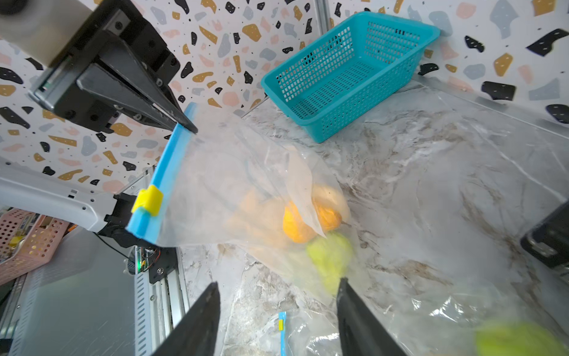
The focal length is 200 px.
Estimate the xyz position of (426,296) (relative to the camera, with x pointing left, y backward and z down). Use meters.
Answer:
(-0.203, -0.297, 0.157)

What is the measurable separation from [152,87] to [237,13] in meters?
0.58

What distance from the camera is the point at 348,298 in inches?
3.26

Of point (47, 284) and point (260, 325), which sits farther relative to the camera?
point (47, 284)

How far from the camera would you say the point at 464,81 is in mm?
467

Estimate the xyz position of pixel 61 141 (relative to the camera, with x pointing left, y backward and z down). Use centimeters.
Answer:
(63.2, -55.5, -9.6)

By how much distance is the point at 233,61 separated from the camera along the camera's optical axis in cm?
65.7

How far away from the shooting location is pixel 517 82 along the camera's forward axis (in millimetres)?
393

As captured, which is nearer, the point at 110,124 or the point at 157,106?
the point at 157,106

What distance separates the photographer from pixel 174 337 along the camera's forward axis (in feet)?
0.21

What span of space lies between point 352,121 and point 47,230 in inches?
38.92

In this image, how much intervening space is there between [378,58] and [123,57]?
2.037 ft

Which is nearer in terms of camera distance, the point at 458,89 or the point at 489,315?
the point at 489,315

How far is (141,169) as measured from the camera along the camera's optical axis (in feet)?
2.33

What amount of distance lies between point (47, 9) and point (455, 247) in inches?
19.97

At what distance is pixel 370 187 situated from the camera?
409 mm

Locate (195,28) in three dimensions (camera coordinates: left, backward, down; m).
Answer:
(0.252, -0.564, -0.391)

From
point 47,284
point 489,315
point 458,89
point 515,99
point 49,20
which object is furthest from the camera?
point 47,284

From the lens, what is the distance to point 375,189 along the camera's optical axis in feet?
1.32

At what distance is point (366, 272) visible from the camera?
336 millimetres

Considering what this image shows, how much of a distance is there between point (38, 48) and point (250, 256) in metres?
0.37

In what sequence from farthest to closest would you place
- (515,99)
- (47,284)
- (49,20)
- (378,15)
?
1. (47,284)
2. (378,15)
3. (515,99)
4. (49,20)

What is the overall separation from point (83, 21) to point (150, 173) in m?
0.63
